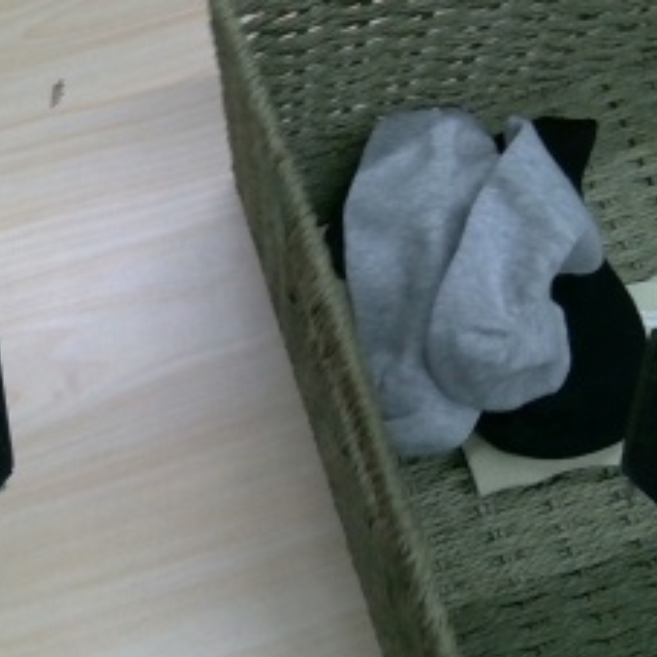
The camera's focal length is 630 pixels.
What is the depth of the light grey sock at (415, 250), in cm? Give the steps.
Physical span ≈ 13.8 cm
Opposite edges: (400, 451), (427, 112)
Apparent span = √((427 - 400)² + (451 - 112)²) = 340 px
Depth = focal length · physical span / apparent span = 630 · 13.8 / 340 = 25.6 cm
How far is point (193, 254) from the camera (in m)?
0.30
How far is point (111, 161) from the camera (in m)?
0.31
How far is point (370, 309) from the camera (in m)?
0.25
